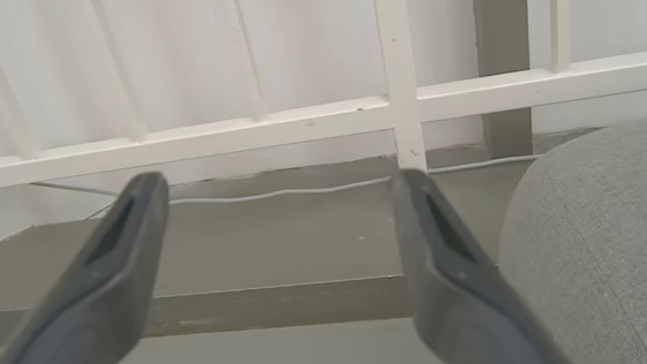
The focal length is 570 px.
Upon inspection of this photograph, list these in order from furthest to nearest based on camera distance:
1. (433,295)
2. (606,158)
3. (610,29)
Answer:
(610,29), (606,158), (433,295)

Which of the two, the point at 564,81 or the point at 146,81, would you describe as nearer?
the point at 564,81

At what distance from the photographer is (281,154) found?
109.8 centimetres

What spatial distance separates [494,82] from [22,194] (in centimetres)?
87.1

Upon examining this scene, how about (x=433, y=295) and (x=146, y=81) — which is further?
(x=146, y=81)

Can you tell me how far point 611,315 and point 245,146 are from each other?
56.9 cm

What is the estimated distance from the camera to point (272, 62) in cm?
102.9

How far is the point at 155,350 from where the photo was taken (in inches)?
32.13

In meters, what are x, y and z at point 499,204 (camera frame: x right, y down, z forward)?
(0.252, 0.031, 0.854)

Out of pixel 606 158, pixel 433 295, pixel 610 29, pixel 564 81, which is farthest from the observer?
pixel 610 29

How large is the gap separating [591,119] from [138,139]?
74.3 centimetres

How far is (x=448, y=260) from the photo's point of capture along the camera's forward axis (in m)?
0.09

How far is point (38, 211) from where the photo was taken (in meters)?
1.07

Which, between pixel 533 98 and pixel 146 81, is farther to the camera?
pixel 146 81

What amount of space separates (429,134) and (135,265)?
39.96 inches

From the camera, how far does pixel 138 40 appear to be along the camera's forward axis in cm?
101.4

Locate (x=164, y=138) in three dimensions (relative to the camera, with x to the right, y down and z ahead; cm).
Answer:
(-24.0, -6.4, 82.9)

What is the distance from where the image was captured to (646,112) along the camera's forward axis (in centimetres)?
98.1

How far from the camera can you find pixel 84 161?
0.85m

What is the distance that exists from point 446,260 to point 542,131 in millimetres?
986

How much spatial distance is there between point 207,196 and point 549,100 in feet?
1.95

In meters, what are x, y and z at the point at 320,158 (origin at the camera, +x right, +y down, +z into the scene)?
(-0.006, -0.045, 1.090)

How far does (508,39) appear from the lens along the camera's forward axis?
917mm
